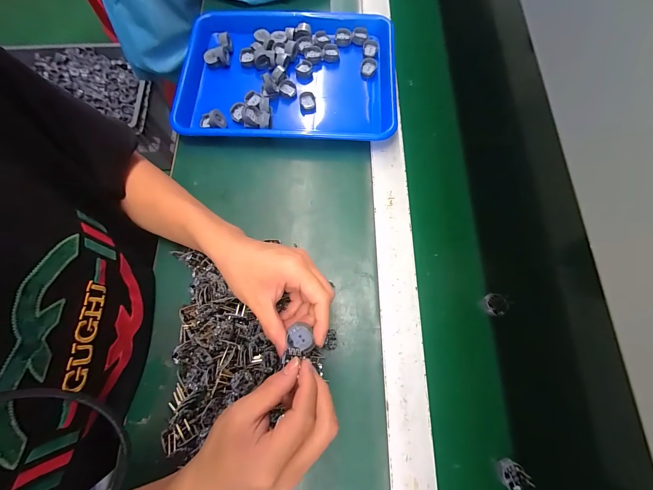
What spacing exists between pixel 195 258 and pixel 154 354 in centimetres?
12.4

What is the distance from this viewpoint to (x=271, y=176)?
425 millimetres

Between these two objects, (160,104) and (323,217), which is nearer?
(323,217)

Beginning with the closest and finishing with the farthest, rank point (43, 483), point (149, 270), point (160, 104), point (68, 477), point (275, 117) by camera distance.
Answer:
point (43, 483) < point (68, 477) < point (149, 270) < point (275, 117) < point (160, 104)

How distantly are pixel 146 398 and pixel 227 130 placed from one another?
14.07 inches

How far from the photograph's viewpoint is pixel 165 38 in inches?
25.01

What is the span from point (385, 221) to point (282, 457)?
291 mm

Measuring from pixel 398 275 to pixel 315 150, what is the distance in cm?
22.4

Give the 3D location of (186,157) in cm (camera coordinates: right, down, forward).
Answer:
(-21.1, -13.1, 43.4)

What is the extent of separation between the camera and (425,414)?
32.6 centimetres

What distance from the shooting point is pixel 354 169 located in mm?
424

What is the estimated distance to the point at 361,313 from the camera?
14.16 inches

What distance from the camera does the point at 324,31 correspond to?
0.490 meters

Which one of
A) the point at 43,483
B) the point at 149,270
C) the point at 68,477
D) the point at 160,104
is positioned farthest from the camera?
the point at 160,104

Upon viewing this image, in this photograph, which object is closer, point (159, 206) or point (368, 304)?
point (159, 206)

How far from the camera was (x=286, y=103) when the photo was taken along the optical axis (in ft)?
1.524

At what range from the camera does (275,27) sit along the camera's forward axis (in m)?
0.487

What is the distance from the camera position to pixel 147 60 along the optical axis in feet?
2.254

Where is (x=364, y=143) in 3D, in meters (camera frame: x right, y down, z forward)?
(0.057, -0.152, 0.432)

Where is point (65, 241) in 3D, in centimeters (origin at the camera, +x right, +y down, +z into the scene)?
(-21.7, -0.3, 23.8)

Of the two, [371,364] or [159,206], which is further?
[371,364]

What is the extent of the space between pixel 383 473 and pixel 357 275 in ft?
0.714

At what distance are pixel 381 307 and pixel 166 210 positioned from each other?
0.893ft
